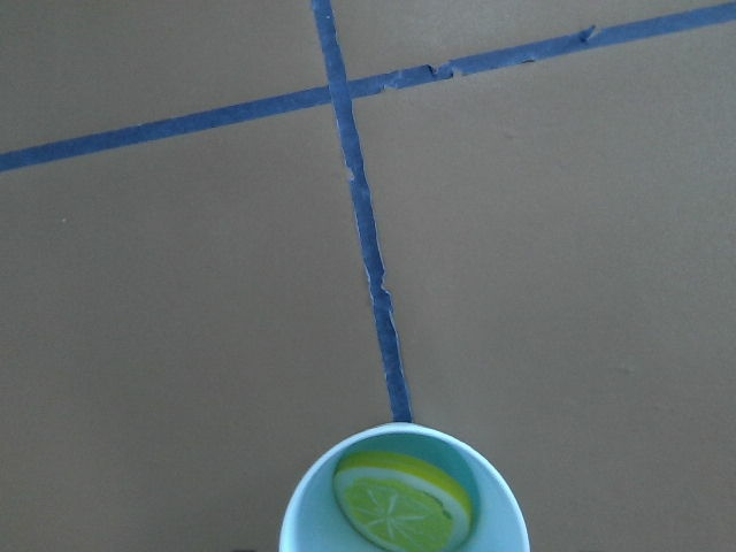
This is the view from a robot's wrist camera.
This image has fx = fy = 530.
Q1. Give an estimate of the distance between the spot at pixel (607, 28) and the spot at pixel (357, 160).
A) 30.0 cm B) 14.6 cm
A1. B)

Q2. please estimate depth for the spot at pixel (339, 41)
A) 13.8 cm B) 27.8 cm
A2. B)

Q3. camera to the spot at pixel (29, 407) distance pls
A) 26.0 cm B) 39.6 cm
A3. A)

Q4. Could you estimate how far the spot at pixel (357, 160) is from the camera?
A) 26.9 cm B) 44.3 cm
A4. A)

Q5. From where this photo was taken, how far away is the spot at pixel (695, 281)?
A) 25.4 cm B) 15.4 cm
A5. A)

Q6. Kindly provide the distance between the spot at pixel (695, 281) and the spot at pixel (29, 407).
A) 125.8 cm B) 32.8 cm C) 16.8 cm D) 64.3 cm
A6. B)

